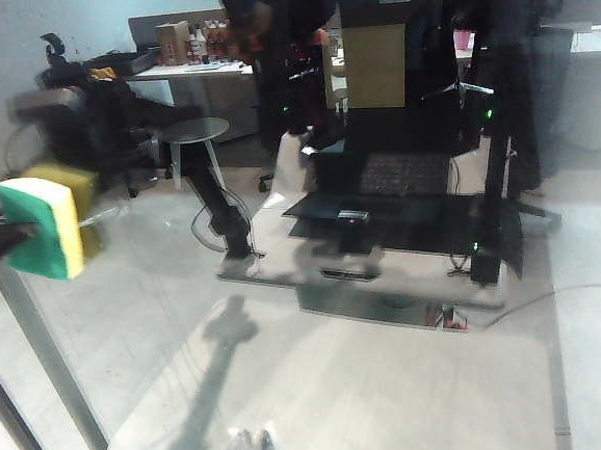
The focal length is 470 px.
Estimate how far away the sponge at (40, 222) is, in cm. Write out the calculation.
Real size: about 10.6 cm
Opposite edges: (32, 178), (50, 276)
Apparent size = sqrt((50 - 32)^2 + (276 - 178)^2) = 100 px
Depth = focal length * real size / apparent size = 470 * 10.6 / 100 = 49.8 cm
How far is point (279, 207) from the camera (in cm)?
148.9
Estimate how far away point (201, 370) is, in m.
0.980
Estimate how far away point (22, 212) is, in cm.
49.4
